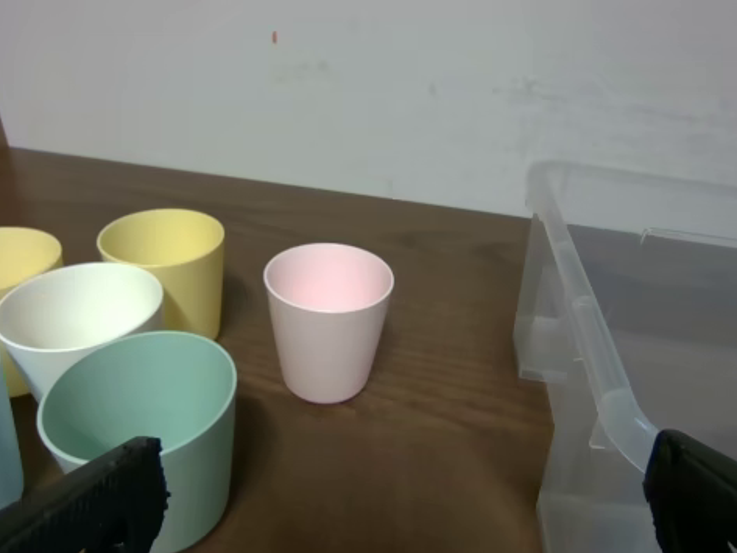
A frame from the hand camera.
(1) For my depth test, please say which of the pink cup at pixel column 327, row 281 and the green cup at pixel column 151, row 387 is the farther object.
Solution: the pink cup
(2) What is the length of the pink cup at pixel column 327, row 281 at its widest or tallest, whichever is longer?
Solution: 10.3 cm
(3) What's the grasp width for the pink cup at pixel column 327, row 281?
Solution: 6.6 cm
